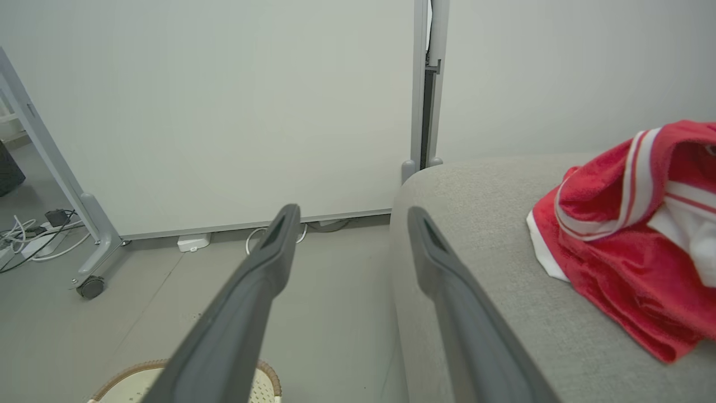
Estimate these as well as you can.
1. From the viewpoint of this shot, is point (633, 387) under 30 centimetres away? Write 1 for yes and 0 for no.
1
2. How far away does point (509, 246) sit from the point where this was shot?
0.294 metres or so.
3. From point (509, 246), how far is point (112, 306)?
I get 0.960 metres.
